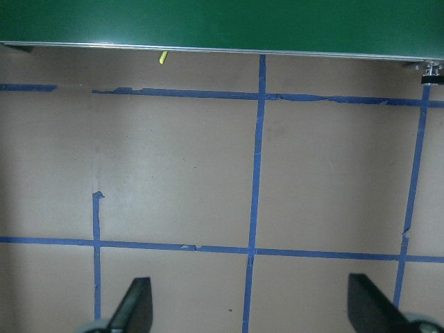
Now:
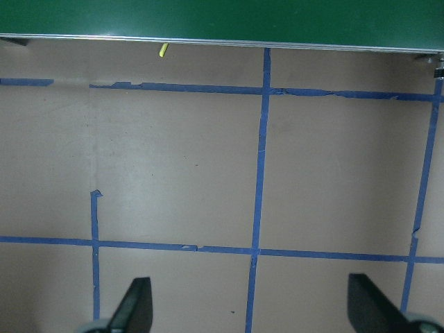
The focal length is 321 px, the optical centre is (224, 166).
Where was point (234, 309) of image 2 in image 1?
[231, 307]
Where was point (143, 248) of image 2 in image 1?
[143, 248]
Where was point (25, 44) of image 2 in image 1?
[29, 51]
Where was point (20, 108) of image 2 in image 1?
[25, 113]
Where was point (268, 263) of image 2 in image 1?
[264, 263]
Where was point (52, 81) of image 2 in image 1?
[55, 87]
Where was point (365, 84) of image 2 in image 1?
[357, 89]
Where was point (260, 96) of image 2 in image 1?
[256, 101]
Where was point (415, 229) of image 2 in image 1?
[405, 229]
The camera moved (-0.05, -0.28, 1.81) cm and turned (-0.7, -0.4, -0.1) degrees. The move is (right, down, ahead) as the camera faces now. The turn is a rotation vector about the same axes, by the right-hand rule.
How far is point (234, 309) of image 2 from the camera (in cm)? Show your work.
Same point in image 1: (231, 307)
Lens distortion: small
Without the rotation = (231, 307) rotated by (0.7, 0.4, 0.1) degrees = (233, 302)
Disparity in y = 302 − 309 = -7 px, too small to triangulate
Depth by eye ≈ 51.5 cm
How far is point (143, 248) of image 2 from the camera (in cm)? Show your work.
Same point in image 1: (143, 248)
Lens distortion: small
Without the rotation = (143, 248) rotated by (0.7, 0.4, 0.1) degrees = (145, 244)
Disparity in y = 244 − 248 = -4 px, too small to triangulate
Depth by eye ≈ 50.1 cm
